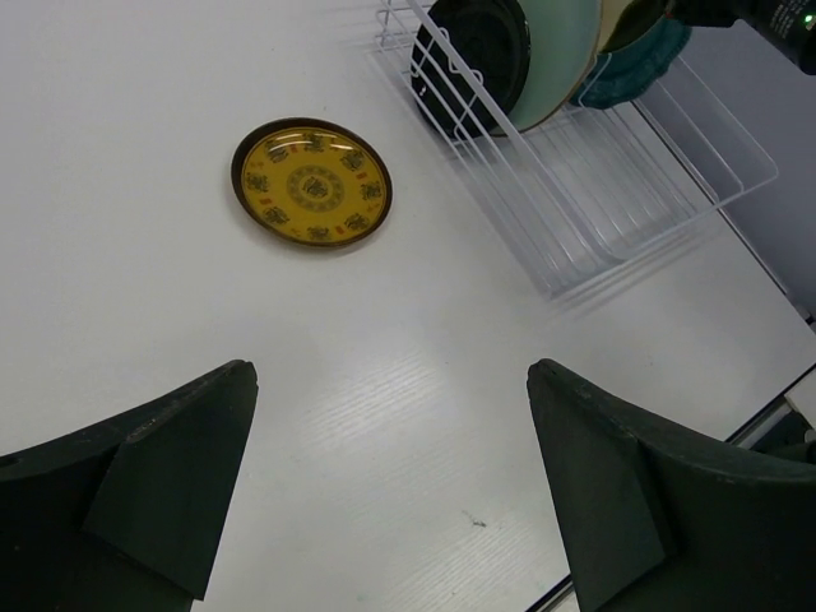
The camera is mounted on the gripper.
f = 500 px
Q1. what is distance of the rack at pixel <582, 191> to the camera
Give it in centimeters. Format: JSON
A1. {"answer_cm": 60}

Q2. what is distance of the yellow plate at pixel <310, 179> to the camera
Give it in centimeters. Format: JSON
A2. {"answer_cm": 48}

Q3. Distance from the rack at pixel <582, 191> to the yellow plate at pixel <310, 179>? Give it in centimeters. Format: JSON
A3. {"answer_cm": 33}

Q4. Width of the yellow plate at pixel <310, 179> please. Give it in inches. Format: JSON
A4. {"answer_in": 6}

